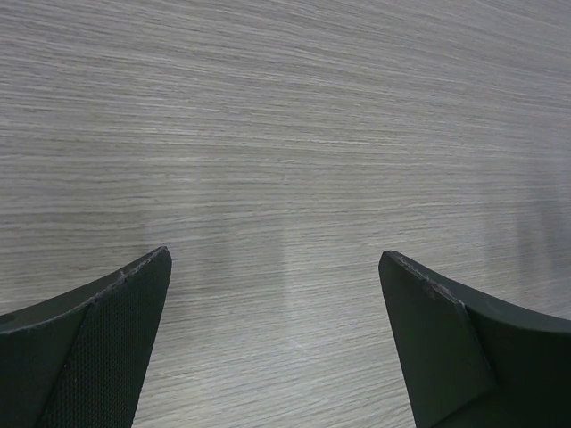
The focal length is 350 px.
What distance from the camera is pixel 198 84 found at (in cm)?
23.2

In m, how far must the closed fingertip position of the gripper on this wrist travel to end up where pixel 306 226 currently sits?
0.102

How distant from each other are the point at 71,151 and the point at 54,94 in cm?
3.4

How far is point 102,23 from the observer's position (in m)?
0.212

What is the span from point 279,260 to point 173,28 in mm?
170

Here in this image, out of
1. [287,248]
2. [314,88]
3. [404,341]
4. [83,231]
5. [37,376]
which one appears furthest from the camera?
[314,88]

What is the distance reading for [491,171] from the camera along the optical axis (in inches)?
13.36

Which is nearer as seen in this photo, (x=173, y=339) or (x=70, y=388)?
(x=70, y=388)

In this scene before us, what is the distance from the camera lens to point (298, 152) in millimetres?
255

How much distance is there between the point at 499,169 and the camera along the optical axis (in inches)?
13.58

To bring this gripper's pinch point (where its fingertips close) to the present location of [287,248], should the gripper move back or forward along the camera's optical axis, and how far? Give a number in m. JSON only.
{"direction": "forward", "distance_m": 0.092}

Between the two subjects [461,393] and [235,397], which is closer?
[461,393]

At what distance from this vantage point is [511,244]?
1.106 feet

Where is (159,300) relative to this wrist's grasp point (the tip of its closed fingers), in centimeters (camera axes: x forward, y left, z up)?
(-1.4, 4.6, -1.4)

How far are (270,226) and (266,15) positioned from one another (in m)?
0.159

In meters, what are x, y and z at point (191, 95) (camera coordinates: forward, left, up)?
(0.229, 0.062, 0.079)

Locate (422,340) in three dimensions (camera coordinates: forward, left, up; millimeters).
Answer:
(109, -43, -39)

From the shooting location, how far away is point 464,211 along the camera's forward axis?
0.317 meters

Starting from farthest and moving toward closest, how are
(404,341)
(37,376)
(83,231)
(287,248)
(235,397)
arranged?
(287,248) > (235,397) > (83,231) > (404,341) > (37,376)

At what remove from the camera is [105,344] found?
93mm

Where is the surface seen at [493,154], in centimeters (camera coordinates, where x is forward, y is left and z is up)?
(34.5, -20.6, 6.1)

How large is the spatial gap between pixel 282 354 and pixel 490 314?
0.562 ft

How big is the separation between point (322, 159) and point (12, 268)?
20.1 centimetres

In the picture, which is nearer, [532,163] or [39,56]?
[39,56]

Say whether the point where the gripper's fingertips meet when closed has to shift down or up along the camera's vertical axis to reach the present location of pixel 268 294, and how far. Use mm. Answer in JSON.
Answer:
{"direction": "down", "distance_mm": 34}

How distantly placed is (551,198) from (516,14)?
21.3cm

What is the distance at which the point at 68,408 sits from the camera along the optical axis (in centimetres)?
7.7
